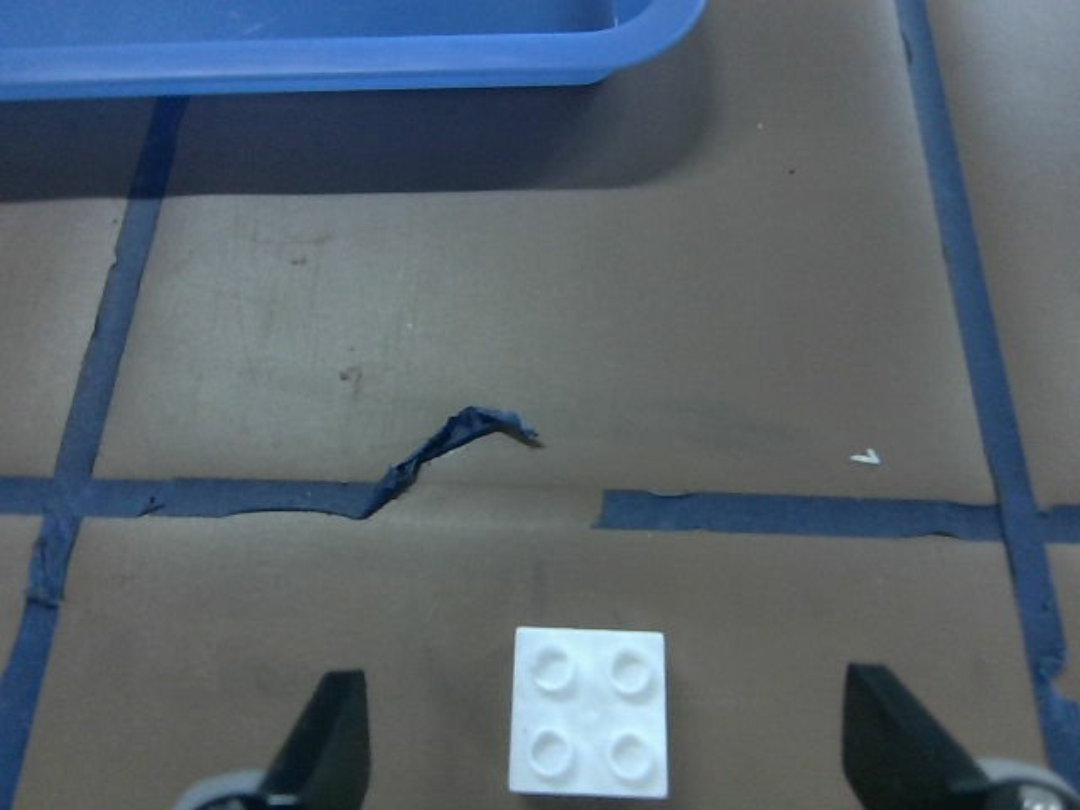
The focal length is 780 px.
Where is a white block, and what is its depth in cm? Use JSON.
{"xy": [591, 691], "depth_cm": 16.4}
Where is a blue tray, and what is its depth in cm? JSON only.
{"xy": [601, 43], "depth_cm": 21.2}
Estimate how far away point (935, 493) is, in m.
0.198
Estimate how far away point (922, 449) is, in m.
0.203
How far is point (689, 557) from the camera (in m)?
0.192
